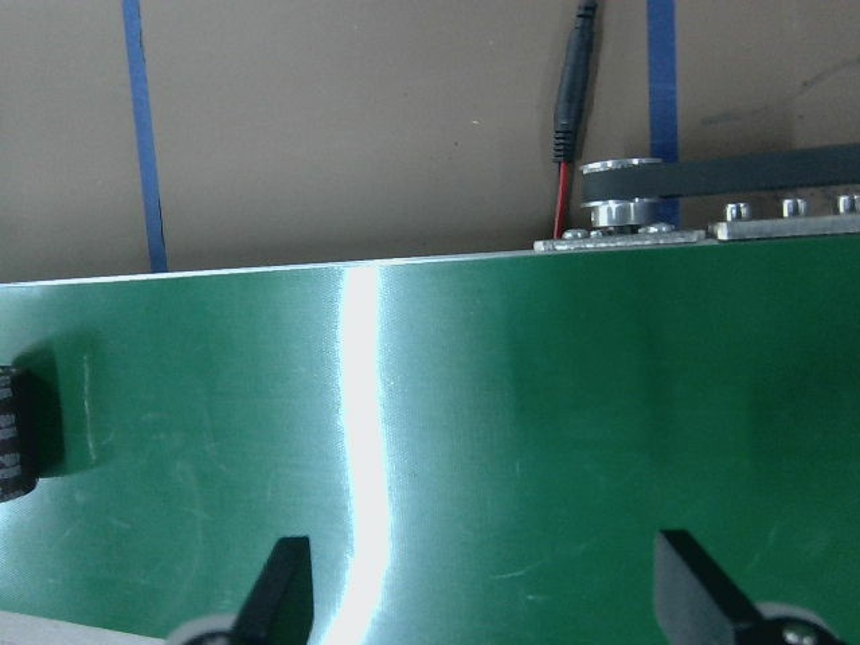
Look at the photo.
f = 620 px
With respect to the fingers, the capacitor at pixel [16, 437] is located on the left.
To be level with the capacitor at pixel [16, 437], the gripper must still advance 3.7 in.
